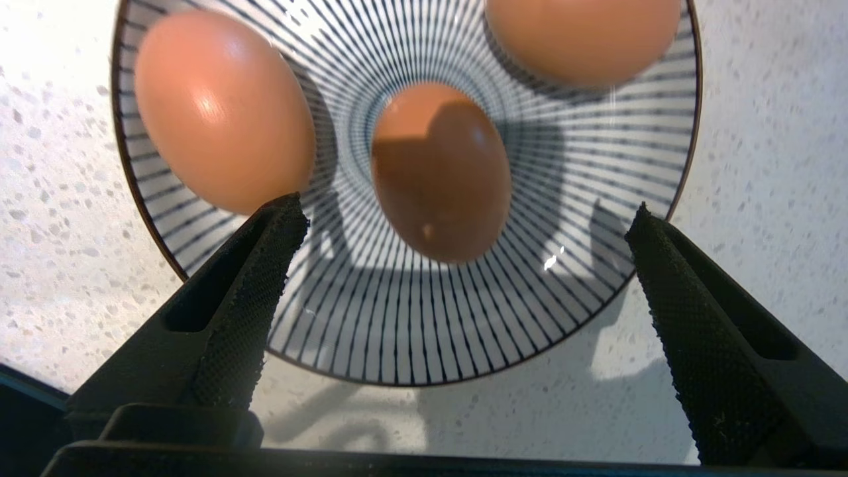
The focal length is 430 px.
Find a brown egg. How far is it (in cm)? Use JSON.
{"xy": [219, 95], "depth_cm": 10.2}
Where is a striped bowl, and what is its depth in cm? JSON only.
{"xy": [395, 318], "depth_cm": 17.3}
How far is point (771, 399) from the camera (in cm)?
6.7
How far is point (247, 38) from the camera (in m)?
0.108
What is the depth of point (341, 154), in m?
0.159
